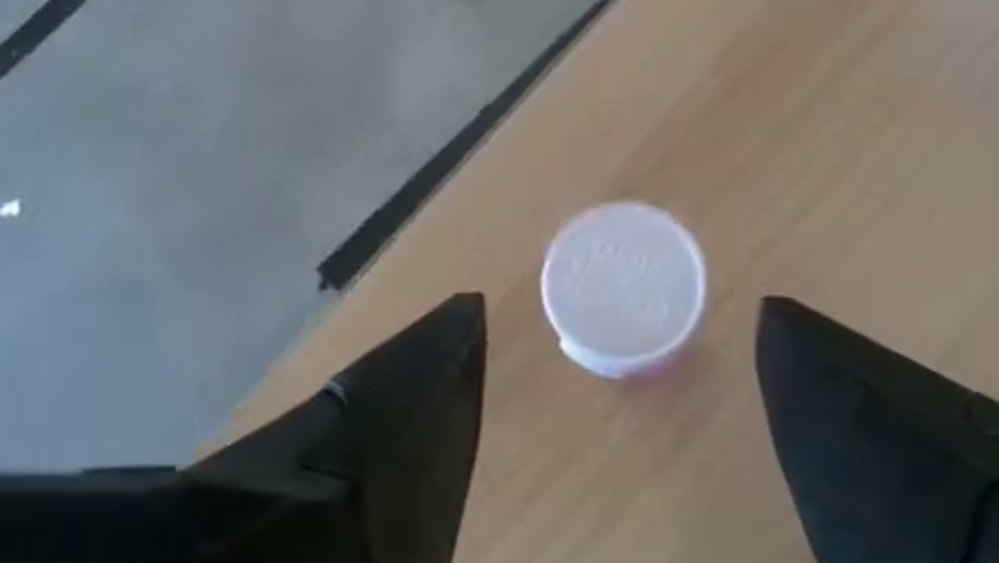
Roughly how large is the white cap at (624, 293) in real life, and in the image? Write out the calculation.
True span ≈ 2.7 cm
Edges: (624, 204), (624, 374)
Span in the image = 374 - 204 = 170 px
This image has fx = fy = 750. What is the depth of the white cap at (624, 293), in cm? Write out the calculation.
Distance from the camera = focal length × true span / span in the image = 750 × 2.7 / 170 = 11.9 cm
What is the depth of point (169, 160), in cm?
138.8
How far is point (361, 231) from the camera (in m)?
1.293
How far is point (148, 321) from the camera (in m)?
1.312
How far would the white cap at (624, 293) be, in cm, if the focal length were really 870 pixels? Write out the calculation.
Distance from the camera = focal length × true span / span in the image = 870 × 2.7 / 170 = 13.8 cm
